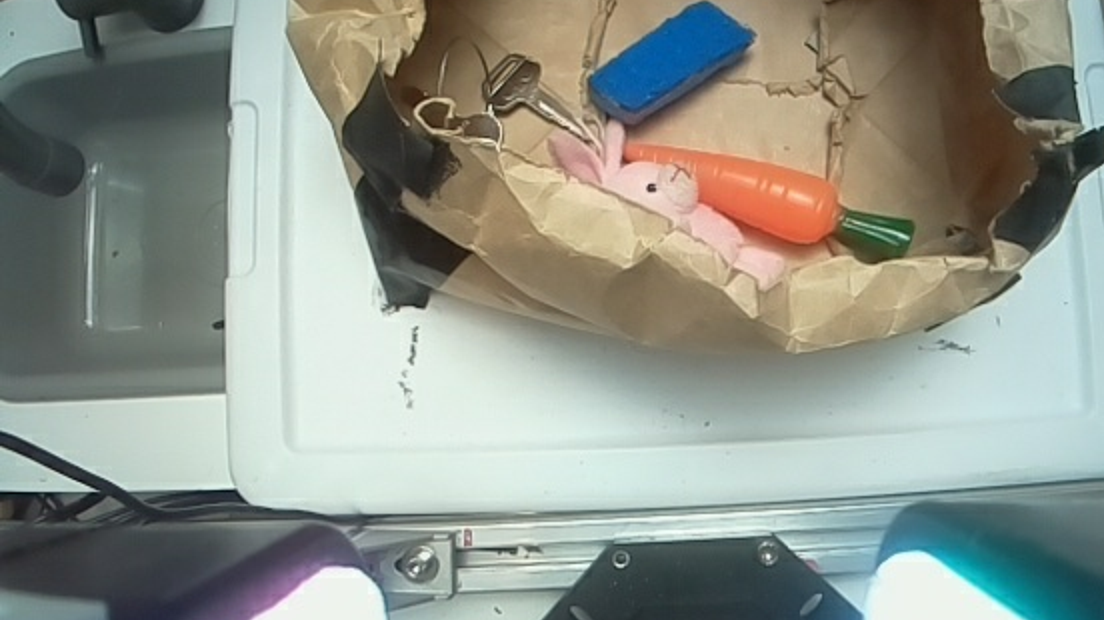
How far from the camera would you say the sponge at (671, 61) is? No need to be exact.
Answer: 28cm
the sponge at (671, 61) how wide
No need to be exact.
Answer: 3cm
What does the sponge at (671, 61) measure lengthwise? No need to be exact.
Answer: 7cm
